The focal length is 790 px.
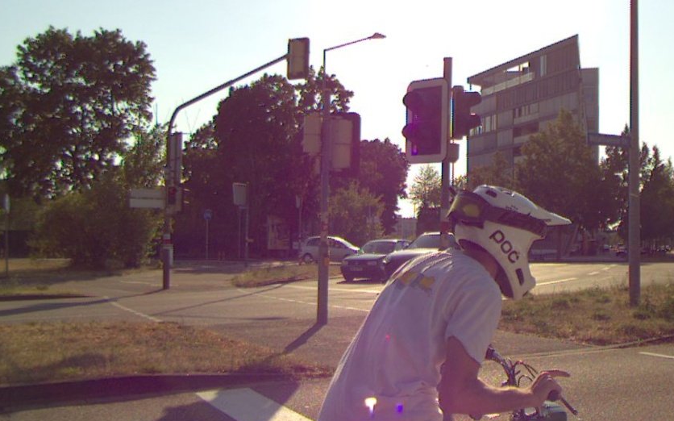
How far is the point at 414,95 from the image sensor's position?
31.8 ft

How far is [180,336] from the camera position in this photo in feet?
32.1

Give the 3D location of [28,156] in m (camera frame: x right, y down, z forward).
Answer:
(-29.36, -4.98, 78.72)

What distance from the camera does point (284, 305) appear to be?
586 inches

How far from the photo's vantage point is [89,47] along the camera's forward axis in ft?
232

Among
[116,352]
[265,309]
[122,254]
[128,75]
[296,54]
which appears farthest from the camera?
[128,75]

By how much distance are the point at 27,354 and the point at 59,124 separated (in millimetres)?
66244

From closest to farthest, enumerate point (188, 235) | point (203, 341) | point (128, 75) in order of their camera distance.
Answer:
point (203, 341) → point (188, 235) → point (128, 75)

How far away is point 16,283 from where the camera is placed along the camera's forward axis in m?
22.5

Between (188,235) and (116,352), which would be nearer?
(116,352)

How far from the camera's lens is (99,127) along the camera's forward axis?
74317mm

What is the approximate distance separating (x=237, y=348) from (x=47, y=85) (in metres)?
65.9

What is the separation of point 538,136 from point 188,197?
3142 cm

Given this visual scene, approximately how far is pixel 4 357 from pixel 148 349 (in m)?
1.33

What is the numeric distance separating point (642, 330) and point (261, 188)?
185 ft

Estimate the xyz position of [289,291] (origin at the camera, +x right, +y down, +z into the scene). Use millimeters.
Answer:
(-1156, 1913, 19751)

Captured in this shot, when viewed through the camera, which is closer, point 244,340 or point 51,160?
point 244,340

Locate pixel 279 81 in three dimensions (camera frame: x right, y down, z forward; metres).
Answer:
(-5.10, -11.08, 71.83)

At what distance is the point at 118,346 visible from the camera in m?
8.83

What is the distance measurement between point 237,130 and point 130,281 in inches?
1757

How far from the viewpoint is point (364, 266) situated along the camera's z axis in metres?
2.48

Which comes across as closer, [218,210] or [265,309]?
[265,309]

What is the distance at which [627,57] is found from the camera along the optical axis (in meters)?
13.9
